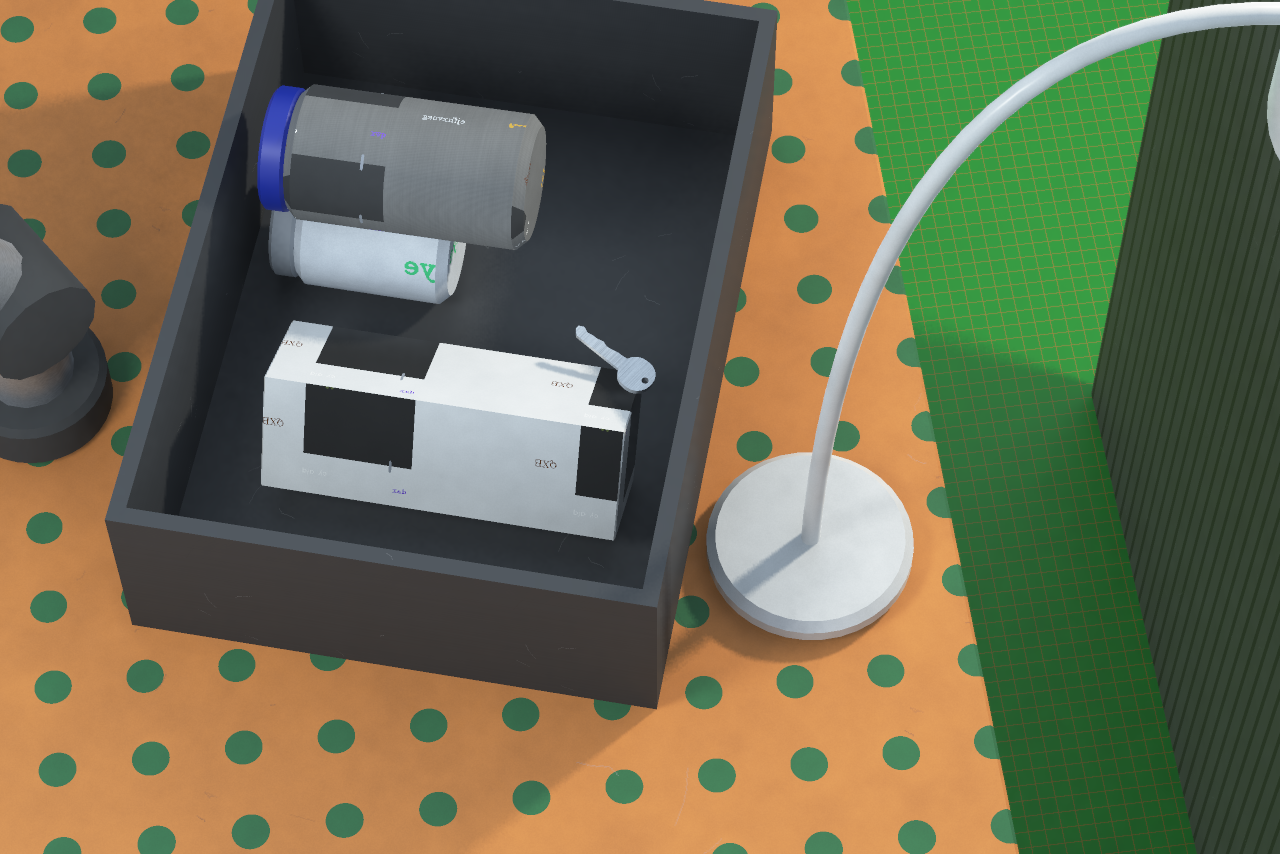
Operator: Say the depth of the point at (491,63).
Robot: about 2.19 meters
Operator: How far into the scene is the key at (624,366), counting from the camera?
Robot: about 2.03 meters
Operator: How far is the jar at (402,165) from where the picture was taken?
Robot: about 2.02 meters
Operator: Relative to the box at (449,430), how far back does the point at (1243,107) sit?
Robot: about 0.52 meters
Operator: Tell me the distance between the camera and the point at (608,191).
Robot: about 2.19 meters
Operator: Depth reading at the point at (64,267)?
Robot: about 2.01 meters
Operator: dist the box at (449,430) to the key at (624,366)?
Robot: about 0.11 meters
